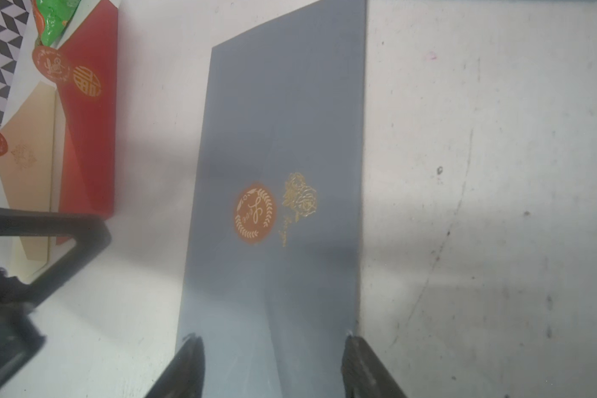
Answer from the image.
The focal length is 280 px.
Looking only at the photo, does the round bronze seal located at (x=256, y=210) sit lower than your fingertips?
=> no
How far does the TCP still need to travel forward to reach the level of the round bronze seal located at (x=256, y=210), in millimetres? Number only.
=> 68
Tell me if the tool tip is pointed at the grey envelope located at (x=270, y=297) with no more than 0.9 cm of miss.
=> no
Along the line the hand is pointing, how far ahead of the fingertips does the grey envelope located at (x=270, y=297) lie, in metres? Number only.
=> 0.039
